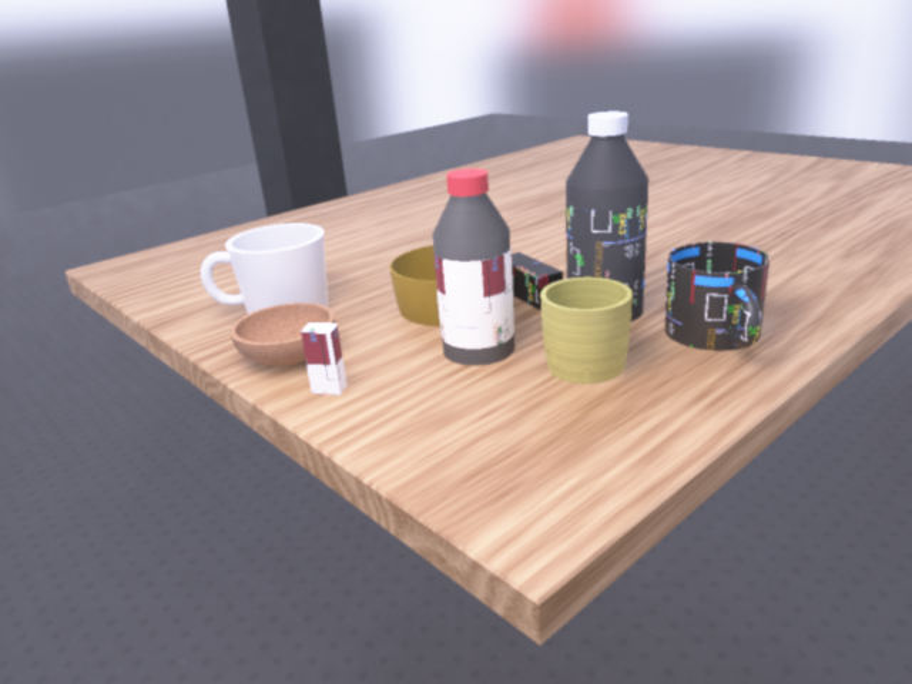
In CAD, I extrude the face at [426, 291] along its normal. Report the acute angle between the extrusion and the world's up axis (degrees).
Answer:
88
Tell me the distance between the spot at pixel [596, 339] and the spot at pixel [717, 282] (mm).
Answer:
105
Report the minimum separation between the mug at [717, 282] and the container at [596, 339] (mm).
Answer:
49
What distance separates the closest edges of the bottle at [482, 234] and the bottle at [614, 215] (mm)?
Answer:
65
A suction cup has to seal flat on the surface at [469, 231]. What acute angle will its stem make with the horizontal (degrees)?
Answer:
30
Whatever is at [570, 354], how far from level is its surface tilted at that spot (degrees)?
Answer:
86
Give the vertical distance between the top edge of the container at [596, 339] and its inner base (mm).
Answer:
56
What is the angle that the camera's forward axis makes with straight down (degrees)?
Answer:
65
